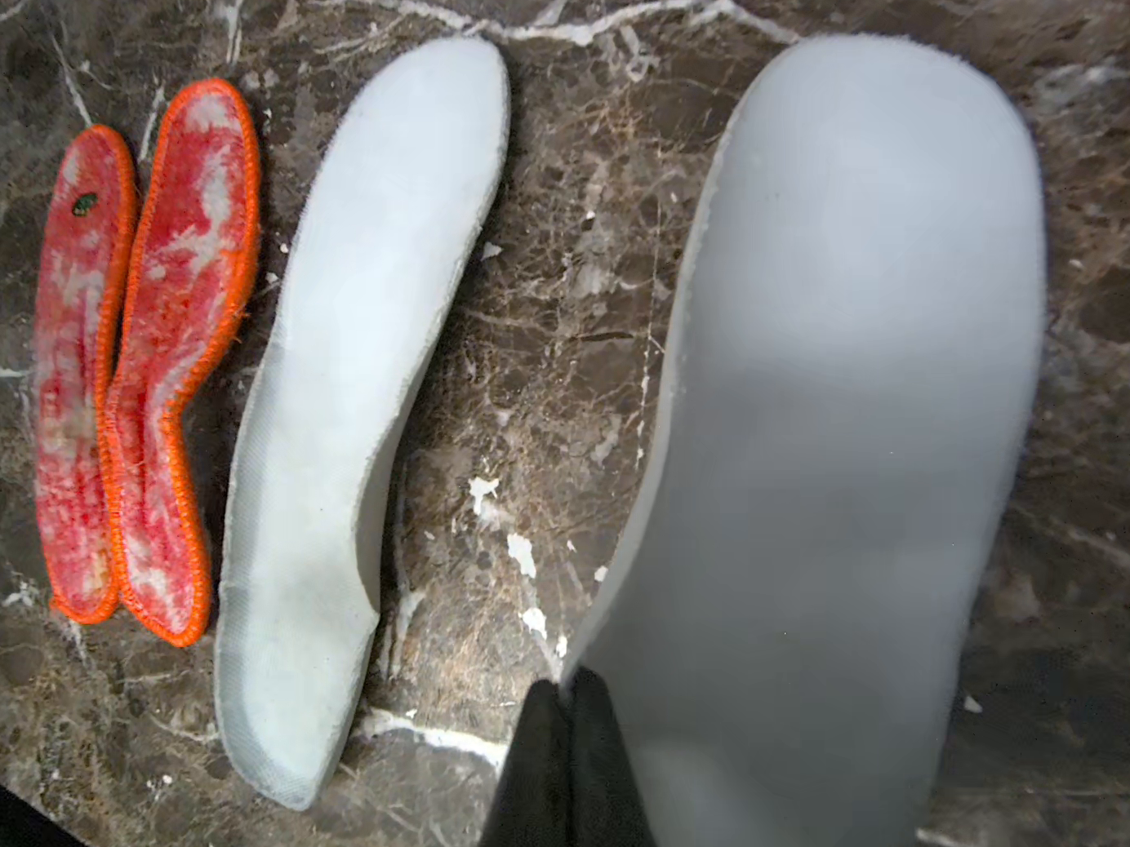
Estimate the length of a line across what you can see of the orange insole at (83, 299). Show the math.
Physical size ~ 23.3 cm
Endpoints: (69, 616), (91, 128)
Size in the image = sqrt((91 - 69)**2 + (616 - 128)**2) = 488 px
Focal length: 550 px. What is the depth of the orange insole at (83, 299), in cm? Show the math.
Depth = focal length * physical size / size in the image = 550 * 23.3 / 488 = 26.3 cm
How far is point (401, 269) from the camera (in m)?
0.190
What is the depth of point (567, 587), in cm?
17.4
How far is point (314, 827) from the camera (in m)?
0.198
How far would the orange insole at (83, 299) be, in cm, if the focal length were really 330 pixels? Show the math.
Depth = focal length * physical size / size in the image = 330 * 23.3 / 488 = 15.8 cm
